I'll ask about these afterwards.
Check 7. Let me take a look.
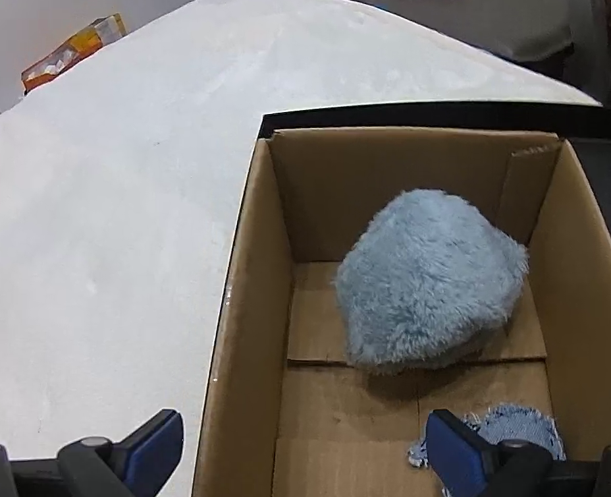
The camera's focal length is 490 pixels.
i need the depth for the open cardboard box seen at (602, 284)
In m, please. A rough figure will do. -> 0.17 meters
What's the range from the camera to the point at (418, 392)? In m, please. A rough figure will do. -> 0.23 meters
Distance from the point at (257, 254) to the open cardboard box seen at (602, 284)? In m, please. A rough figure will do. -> 0.14 meters
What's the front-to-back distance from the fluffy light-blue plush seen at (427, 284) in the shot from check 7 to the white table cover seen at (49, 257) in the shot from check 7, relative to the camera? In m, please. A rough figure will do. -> 0.16 meters
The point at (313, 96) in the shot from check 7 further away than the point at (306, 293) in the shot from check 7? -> Yes
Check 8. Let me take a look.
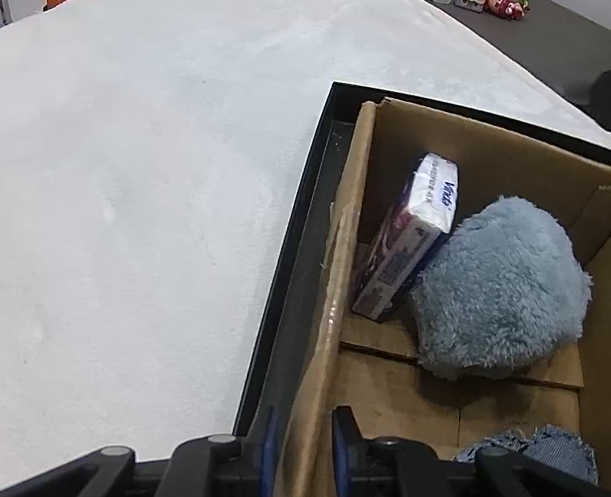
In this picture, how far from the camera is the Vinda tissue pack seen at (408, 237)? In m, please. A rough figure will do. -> 0.20 meters
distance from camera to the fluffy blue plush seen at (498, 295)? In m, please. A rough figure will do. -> 0.17 meters
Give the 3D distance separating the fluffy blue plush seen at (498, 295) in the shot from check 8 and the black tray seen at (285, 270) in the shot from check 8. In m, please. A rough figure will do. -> 0.11 meters
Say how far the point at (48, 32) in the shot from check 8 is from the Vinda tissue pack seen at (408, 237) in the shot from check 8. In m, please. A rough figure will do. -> 0.49 meters
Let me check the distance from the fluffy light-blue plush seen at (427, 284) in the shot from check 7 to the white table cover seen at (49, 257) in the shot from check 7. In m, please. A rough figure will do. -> 0.30 meters
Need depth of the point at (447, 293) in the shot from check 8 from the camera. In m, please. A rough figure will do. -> 0.19 meters
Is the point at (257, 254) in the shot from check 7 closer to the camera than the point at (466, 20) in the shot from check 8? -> Yes
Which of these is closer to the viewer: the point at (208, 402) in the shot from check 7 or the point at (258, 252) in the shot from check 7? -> The point at (208, 402) in the shot from check 7
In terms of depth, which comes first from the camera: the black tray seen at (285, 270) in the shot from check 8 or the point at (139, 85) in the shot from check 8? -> The black tray seen at (285, 270) in the shot from check 8
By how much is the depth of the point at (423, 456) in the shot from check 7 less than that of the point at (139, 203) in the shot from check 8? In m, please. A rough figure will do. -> 0.10 meters
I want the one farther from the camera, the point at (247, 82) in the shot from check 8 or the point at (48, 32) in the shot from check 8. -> The point at (48, 32) in the shot from check 8
